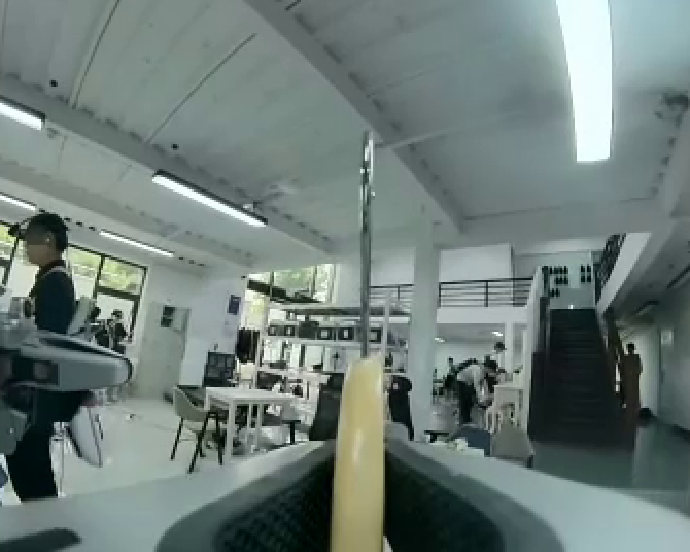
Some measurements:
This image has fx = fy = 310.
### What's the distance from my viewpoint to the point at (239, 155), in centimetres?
258.8

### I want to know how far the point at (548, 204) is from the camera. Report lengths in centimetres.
259.2

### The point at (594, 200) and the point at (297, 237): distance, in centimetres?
326.4

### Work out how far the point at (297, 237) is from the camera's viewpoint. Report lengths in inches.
152.5

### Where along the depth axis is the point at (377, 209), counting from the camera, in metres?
3.260

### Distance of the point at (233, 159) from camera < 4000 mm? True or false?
True.

